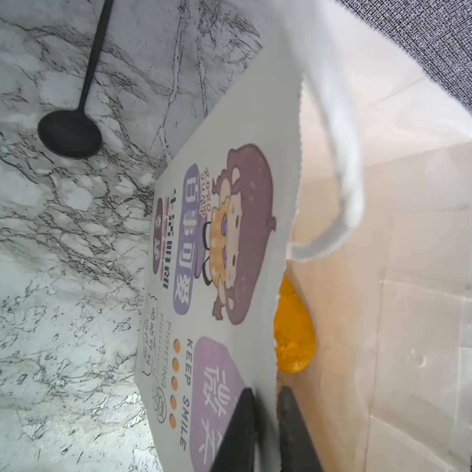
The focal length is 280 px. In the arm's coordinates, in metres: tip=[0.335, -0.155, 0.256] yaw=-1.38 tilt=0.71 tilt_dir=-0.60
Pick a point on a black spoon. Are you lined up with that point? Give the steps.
Black spoon: at (69, 133)
Where the gripper would land if lowered straight down: (208, 358)
Offset right in the picture ≈ -0.065 m
Offset up in the picture ≈ 0.151 m
Picture right, in the arm's axes = (cos(yaw), sin(yaw)) = (cos(-1.38), sin(-1.38)) = (0.190, -0.982)
Picture up, in the arm's axes = (-sin(yaw), cos(yaw)) = (0.982, 0.190)
Move = offset right × picture right + offset up × picture up = -0.065 × (0.190, -0.982) + 0.151 × (0.982, 0.190) = (0.136, 0.093) m
New position = tip + move = (0.335, -0.155) + (0.136, 0.093) = (0.471, -0.062) m
Distance to move = √(0.136² + 0.093²) = 0.165 m
Lined up (within 0.02 m)? 0.165 ≥ 0.02, so no
